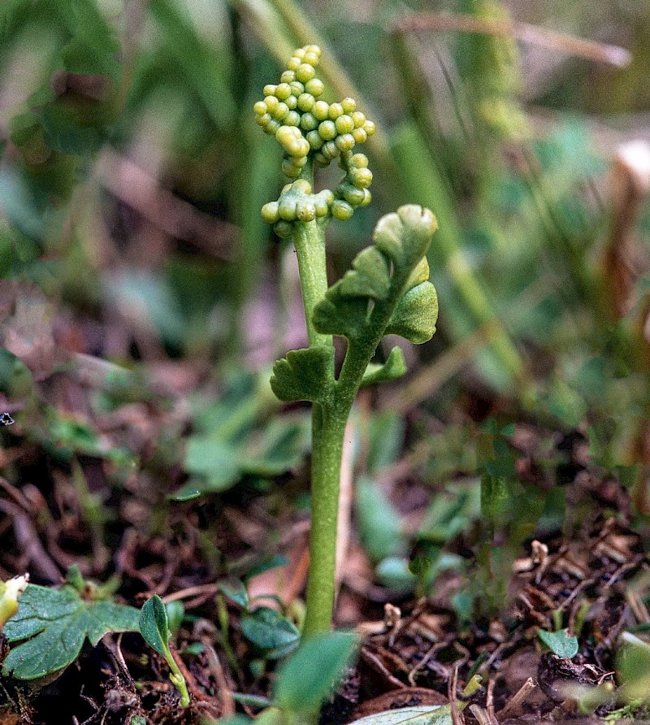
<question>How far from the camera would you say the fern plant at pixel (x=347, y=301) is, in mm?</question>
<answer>Somewhere near 109 millimetres.</answer>
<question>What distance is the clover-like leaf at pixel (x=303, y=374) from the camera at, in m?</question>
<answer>Approximately 0.113 metres.</answer>
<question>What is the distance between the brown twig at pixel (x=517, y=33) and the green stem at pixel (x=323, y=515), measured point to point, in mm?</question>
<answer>That's roughly 97 millimetres.</answer>
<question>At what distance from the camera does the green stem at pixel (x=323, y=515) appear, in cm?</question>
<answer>Estimated at 12.0 centimetres.</answer>
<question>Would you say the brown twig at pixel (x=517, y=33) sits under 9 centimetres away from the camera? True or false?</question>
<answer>False.</answer>
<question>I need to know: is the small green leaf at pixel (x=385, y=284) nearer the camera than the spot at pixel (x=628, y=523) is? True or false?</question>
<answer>True.</answer>
